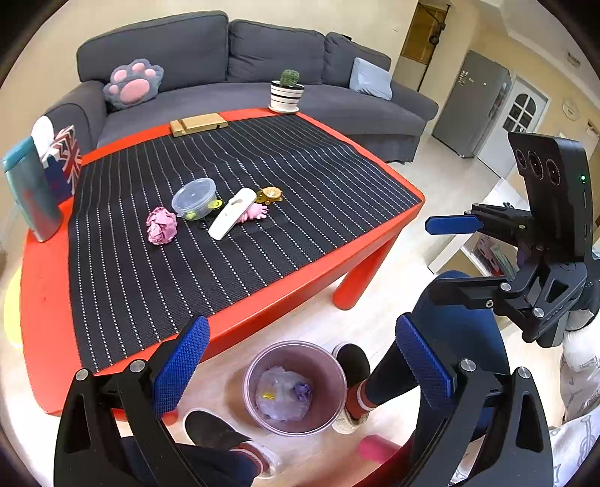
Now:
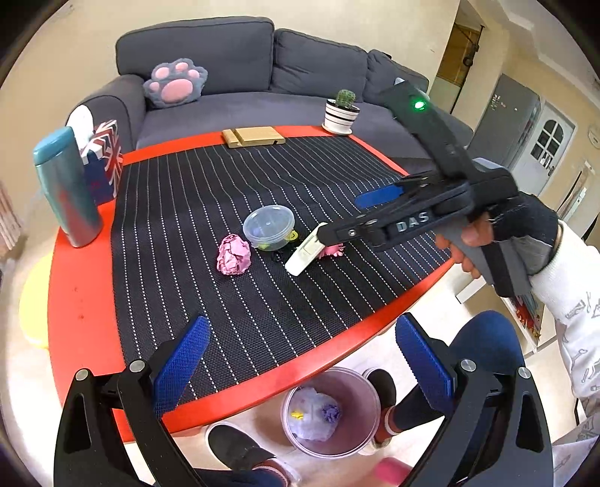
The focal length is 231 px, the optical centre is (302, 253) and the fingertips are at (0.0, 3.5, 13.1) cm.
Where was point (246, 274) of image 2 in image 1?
[173, 242]
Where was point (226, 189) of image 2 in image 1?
[165, 173]
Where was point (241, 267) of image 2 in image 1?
[167, 235]
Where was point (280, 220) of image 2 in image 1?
[202, 189]
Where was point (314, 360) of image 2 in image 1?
[232, 317]
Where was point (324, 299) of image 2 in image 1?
[244, 260]
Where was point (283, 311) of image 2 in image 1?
[204, 273]
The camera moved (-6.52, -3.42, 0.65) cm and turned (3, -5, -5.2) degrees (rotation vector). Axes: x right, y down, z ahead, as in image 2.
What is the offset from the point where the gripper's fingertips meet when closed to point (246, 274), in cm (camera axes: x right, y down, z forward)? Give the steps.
Match in image 1: (173, 242)
Lens distortion: too large to triangulate
Estimated depth ~ 24.5 cm
Right of the camera ~ -6.1 cm
Down from the camera ~ 2.2 cm
From the fingertips = (right, down, depth) - fingertips = (-6.1, 2.2, 24.5) - (0.0, 3.5, 13.1) = (-6.1, -1.3, 11.4) cm
Between the fingers? no
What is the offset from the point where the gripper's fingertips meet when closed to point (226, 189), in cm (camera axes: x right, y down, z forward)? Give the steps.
Match in image 1: (165, 173)
Lens distortion: too large to triangulate
Estimated depth ~ 33.0 cm
Right of the camera ~ -11.6 cm
Down from the camera ~ -9.8 cm
From the fingertips = (right, down, depth) - fingertips = (-11.6, -9.8, 33.0) - (0.0, 3.5, 13.1) = (-11.6, -13.3, 19.9) cm
Between the fingers? no
